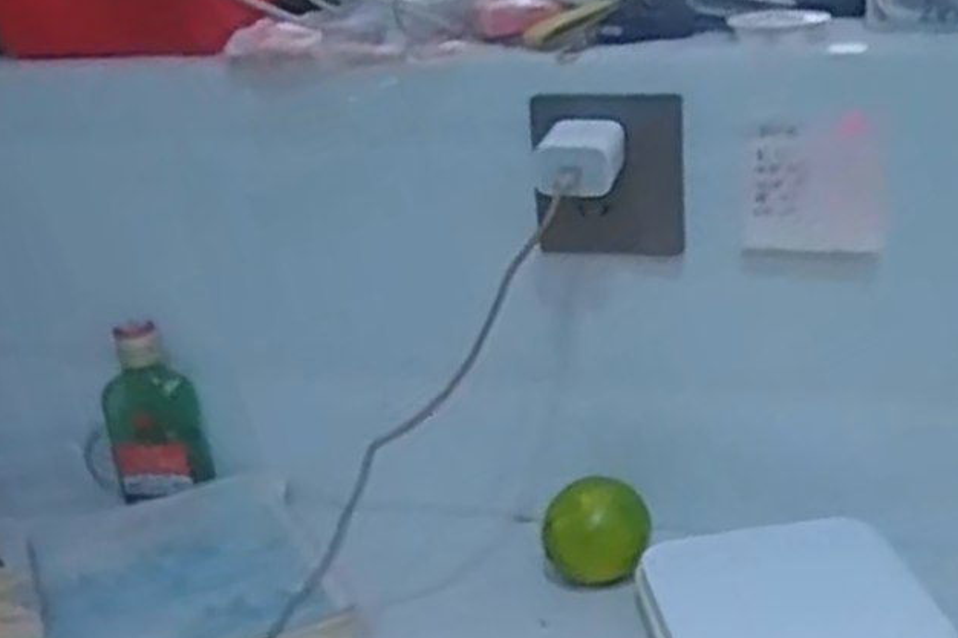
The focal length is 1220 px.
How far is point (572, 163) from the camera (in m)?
0.64
